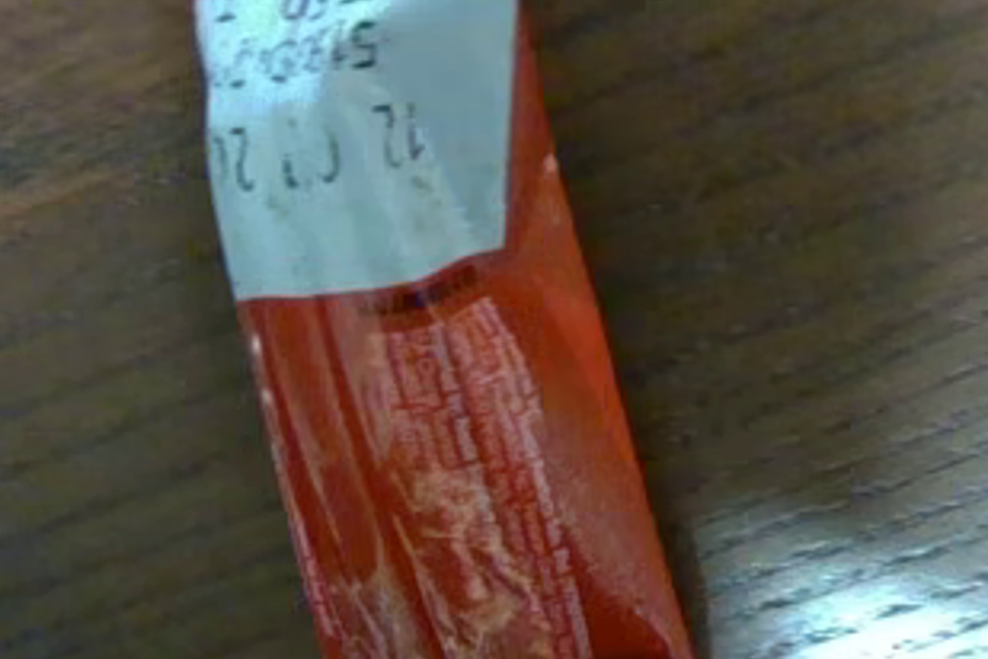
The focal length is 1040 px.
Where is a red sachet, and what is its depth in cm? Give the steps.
Location: (465, 497)
Endpoints: (263, 393), (597, 317)
Apparent size = √((597 − 263)² + (393 − 317)²) = 343 px
True size ≈ 2.6 cm
Depth = focal length × true size / apparent size = 1040 × 2.6 / 343 = 7.9 cm
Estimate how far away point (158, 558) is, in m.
0.10
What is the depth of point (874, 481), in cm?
9.5
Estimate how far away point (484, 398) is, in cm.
7.9
